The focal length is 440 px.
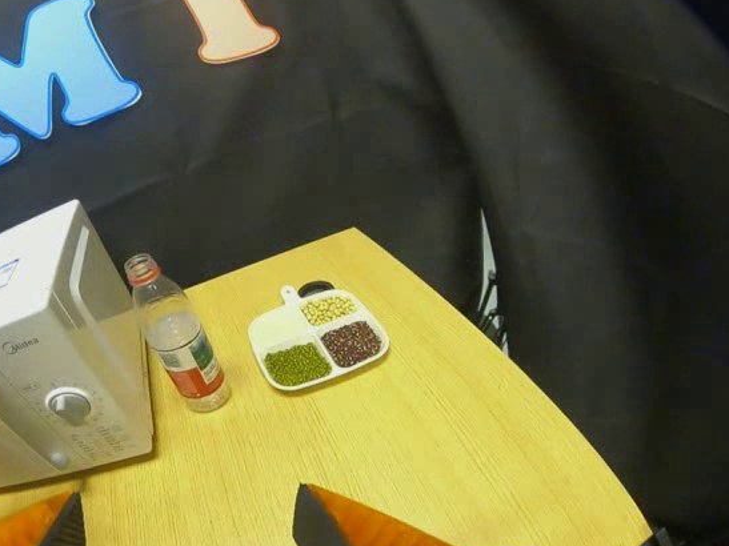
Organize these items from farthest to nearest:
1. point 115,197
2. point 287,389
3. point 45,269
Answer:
point 115,197 > point 287,389 > point 45,269

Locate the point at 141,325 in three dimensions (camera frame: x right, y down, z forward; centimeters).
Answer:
(-21.4, 5.7, 37.1)

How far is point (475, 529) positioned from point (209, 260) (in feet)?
2.182

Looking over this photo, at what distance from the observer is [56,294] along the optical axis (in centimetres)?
28.2

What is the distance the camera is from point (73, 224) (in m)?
0.406

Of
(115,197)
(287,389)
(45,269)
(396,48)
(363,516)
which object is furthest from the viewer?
(396,48)

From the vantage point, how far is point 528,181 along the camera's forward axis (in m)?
0.784

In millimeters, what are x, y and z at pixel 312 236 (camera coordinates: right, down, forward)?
(-102, -82, 855)

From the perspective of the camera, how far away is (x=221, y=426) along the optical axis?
42.6 centimetres

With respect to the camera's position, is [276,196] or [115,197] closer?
[115,197]

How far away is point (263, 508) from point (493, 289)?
3.193ft

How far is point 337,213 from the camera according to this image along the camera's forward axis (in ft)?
2.841

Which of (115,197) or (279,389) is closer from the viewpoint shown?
(279,389)

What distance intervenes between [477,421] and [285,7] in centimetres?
80.2

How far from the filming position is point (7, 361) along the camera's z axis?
0.823 ft

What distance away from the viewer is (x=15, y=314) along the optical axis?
245mm

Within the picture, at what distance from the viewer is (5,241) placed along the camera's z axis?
388mm

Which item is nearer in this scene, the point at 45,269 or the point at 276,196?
the point at 45,269

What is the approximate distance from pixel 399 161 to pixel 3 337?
32.19 inches

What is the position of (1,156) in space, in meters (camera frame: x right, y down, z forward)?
(-0.548, -0.246, 0.485)

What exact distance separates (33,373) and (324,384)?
1.037ft

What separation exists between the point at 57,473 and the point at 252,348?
30.6 cm

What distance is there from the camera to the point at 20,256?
339mm
